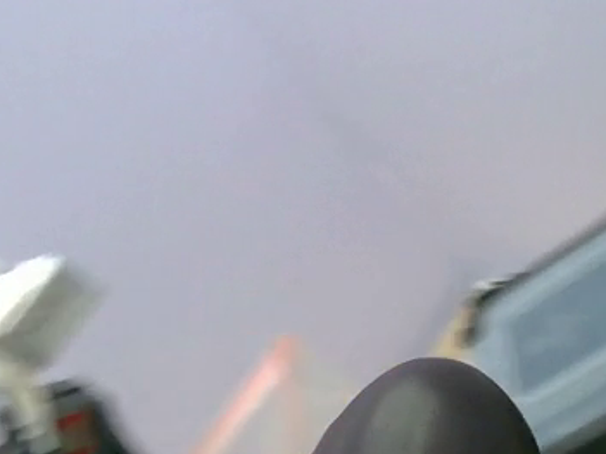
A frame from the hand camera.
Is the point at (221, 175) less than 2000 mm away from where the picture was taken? Yes.
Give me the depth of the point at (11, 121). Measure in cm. 75.1 cm.
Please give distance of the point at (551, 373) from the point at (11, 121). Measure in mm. 580 mm.
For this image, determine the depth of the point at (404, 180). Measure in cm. 90.9 cm.
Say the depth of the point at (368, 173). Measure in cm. 92.0 cm.
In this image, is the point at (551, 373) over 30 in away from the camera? No.
